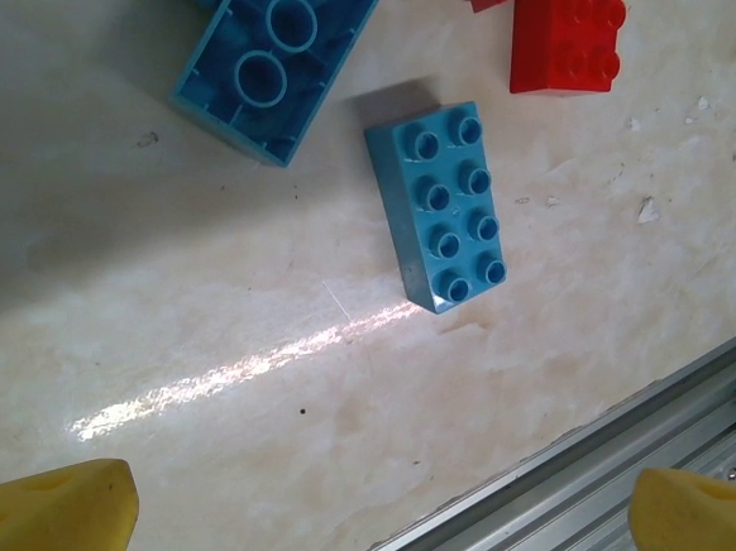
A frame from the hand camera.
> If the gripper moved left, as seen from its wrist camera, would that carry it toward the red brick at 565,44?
no
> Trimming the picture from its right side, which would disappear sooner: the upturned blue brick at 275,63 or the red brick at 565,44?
the red brick
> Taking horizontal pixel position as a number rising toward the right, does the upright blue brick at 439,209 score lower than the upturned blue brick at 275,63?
no
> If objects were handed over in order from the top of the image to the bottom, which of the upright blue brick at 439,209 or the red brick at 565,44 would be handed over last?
the upright blue brick
